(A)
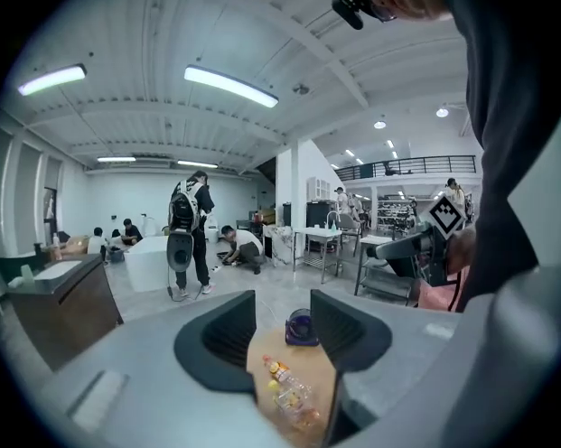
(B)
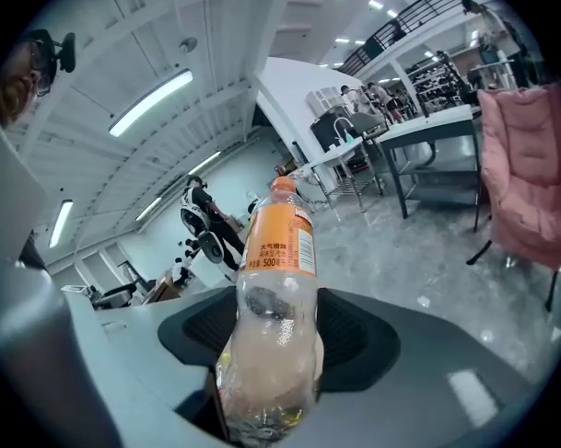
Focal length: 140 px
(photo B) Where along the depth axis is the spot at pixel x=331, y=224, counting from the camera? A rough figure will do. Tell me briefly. Close to 1.8 m.
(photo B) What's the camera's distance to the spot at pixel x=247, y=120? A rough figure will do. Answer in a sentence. The spot at pixel x=247, y=120 sits about 3.1 m away.
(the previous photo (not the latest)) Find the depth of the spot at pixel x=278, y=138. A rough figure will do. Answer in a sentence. It's roughly 2.7 m from the lens.
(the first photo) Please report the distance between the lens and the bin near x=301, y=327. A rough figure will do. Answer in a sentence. It's roughly 0.5 m from the lens.
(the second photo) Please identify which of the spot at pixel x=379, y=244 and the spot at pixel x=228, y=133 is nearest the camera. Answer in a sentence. The spot at pixel x=379, y=244 is nearer the lens.
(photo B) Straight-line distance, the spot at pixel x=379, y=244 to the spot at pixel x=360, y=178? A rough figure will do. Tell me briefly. ~1.1 m
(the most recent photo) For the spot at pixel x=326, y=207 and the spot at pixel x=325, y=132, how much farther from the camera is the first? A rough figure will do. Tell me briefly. by 0.5 m
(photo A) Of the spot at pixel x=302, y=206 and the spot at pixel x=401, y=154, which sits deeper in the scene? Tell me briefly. the spot at pixel x=401, y=154
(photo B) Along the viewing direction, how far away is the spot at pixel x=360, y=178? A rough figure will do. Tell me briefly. 1.7 m, roughly.
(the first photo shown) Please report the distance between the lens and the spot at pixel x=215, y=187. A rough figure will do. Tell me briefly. 4.7 m from the camera.
